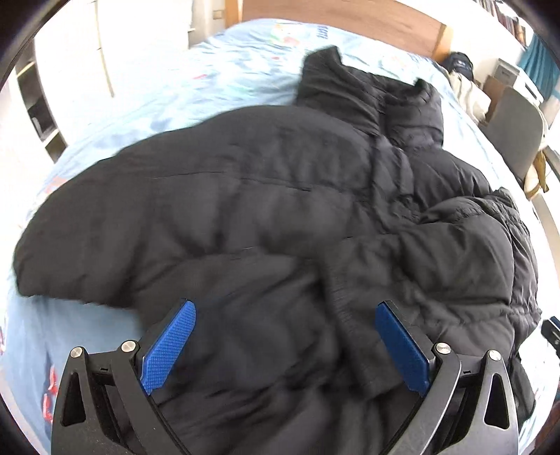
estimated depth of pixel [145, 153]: 198 millimeters.
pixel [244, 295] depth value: 124 millimeters.
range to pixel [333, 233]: 172 millimeters.
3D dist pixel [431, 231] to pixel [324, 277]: 94 millimeters.
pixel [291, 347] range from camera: 114 millimeters.
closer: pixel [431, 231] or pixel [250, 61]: Pixel [431, 231].
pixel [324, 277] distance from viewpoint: 141 millimeters.
